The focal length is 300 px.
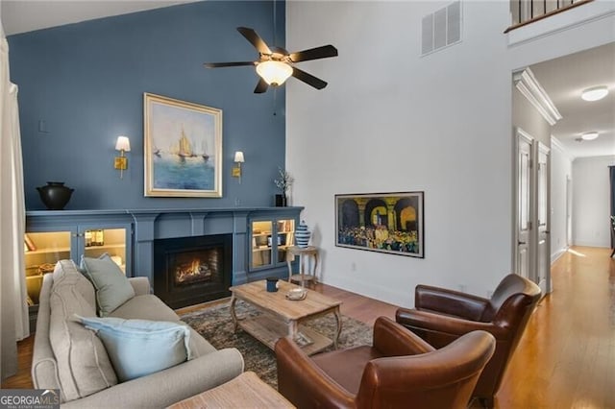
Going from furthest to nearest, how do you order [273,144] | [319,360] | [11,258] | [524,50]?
[273,144]
[524,50]
[11,258]
[319,360]

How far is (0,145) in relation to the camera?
7.34ft

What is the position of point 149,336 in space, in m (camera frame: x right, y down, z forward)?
(-0.66, 0.55, 1.24)

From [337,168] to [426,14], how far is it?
2257 mm

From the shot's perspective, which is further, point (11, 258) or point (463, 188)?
point (463, 188)

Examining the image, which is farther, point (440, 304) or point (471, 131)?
point (471, 131)

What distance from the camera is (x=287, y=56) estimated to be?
2590mm

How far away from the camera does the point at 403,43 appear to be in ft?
12.8

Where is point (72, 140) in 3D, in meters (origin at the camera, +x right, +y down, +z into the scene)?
(-2.78, -0.76, 3.54)

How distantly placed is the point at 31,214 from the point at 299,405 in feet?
10.4

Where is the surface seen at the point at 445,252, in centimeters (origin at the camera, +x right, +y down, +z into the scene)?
(160, 56, 347)

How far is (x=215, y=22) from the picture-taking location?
15.5 feet

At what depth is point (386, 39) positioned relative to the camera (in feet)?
13.3

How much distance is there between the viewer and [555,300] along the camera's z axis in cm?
410

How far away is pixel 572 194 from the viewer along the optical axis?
8734 mm

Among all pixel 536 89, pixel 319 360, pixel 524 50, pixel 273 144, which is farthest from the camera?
pixel 273 144

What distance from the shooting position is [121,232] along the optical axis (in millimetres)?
3598

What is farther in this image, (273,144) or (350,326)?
(273,144)

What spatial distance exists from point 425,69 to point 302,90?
7.53 ft

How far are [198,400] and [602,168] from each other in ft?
37.1

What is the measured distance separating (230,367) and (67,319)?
739mm

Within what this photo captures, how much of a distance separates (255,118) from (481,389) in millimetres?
4717

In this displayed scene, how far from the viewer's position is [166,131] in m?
4.20
